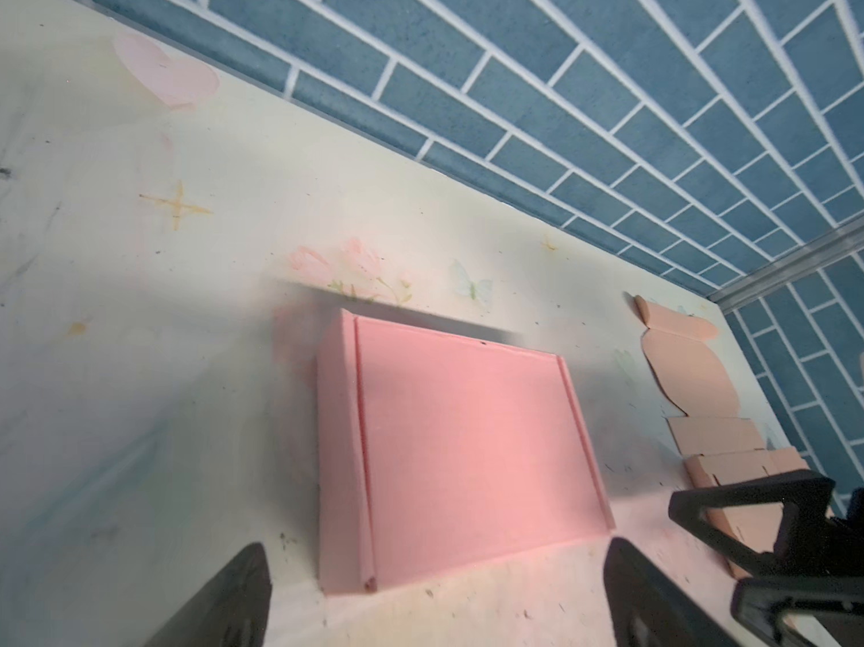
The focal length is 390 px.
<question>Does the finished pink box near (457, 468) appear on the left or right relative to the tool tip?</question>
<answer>Right.</answer>
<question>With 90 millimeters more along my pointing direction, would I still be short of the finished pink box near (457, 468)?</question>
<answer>No.</answer>
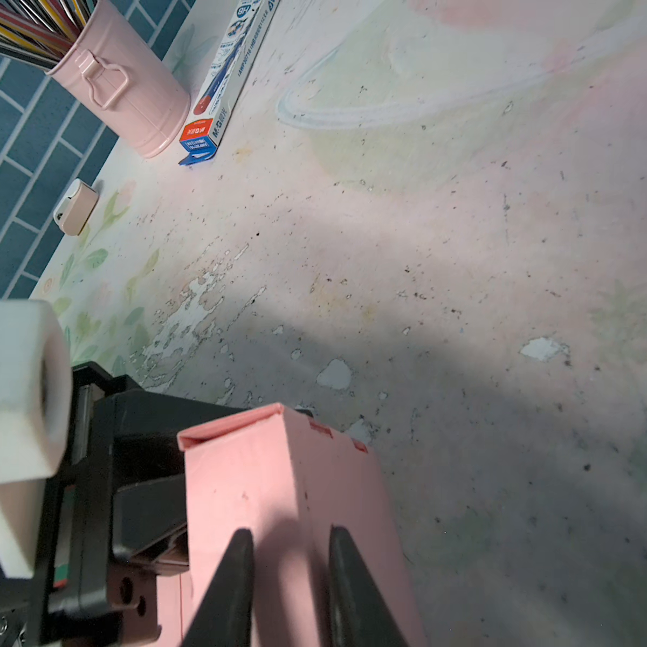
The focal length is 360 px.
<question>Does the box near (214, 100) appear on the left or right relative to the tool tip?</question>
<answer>Left.</answer>
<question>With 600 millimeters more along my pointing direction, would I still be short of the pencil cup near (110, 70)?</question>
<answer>No.</answer>
